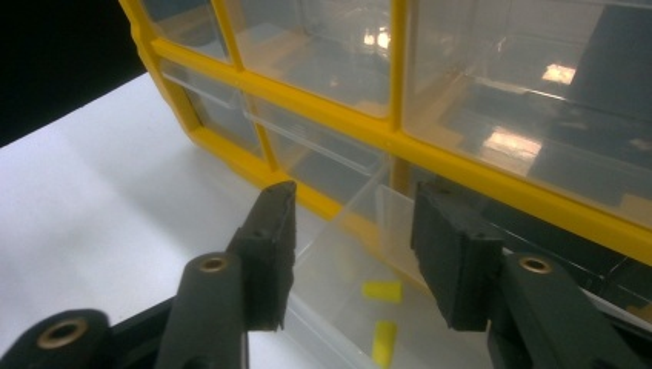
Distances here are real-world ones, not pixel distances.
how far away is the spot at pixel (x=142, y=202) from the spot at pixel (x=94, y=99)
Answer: 26.3 centimetres
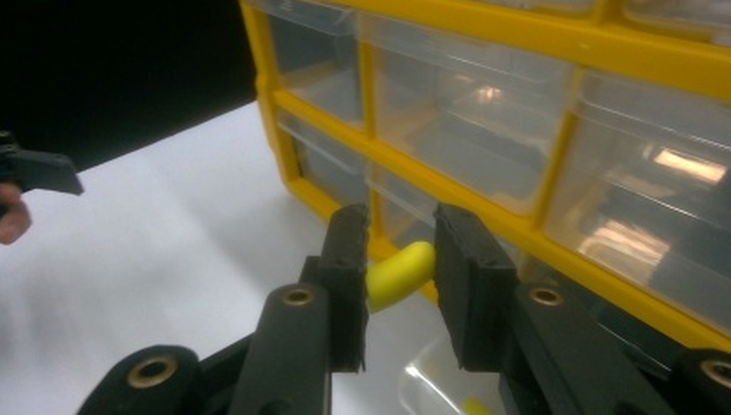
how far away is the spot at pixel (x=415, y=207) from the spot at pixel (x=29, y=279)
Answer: 35.8 centimetres
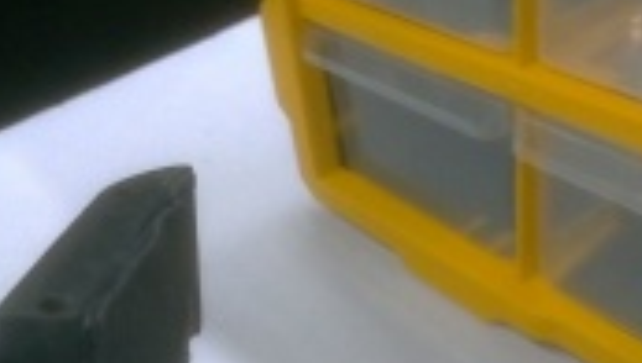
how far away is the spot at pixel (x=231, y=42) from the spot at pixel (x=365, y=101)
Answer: 24.6 centimetres
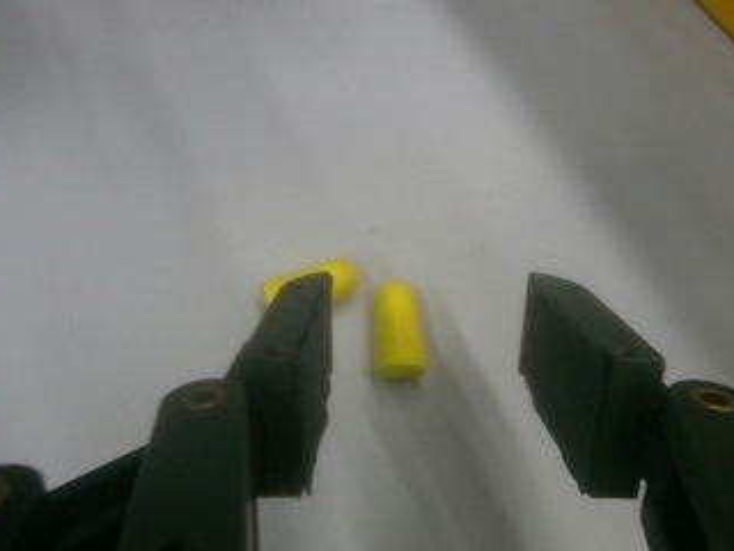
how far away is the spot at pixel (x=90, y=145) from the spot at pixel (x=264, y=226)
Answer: 6.1 centimetres
